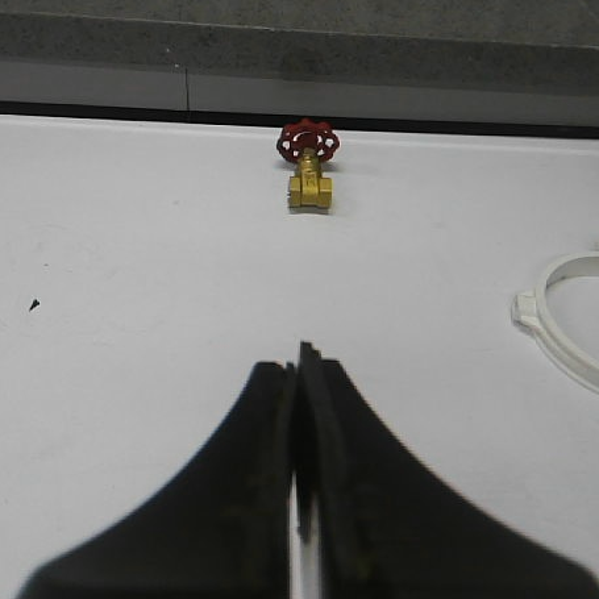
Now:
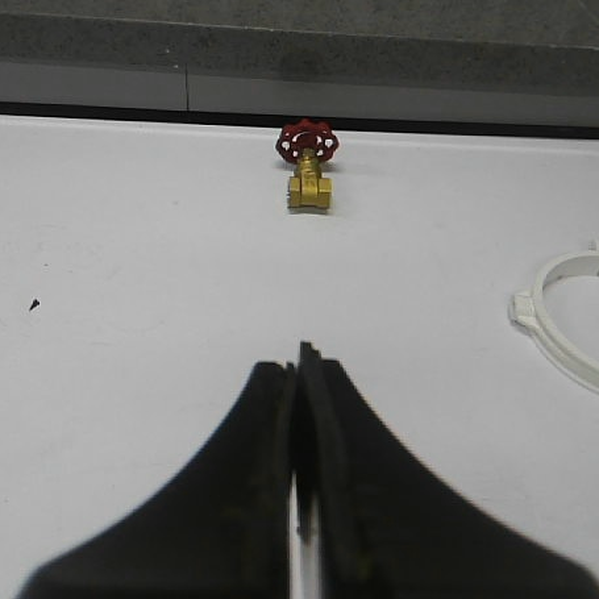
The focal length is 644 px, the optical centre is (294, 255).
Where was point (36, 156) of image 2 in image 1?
[36, 155]
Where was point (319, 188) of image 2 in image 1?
[319, 188]
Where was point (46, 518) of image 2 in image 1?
[46, 518]
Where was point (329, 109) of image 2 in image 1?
[330, 109]
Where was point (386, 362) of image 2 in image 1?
[387, 362]
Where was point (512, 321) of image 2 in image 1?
[515, 322]
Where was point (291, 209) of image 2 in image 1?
[292, 209]
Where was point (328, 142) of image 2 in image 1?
[329, 142]
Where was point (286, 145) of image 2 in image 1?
[286, 145]
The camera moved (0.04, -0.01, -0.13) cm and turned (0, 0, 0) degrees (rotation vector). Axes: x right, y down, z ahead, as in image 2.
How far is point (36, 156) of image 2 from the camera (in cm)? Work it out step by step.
Same point in image 1: (36, 155)
Lens distortion: small
Without the rotation = (36, 155) rotated by (0, 0, 0) degrees = (36, 155)
Parallax in y = 155 - 156 = -1 px, too small to triangulate
Depth by eye: about 54.3 cm
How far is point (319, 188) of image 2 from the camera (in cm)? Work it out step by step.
Same point in image 1: (319, 188)
Lens distortion: small
Without the rotation = (319, 188) rotated by (0, 0, 0) degrees = (319, 188)
Parallax in x = 319 - 319 = 0 px, too small to triangulate
Depth by eye: about 50.2 cm
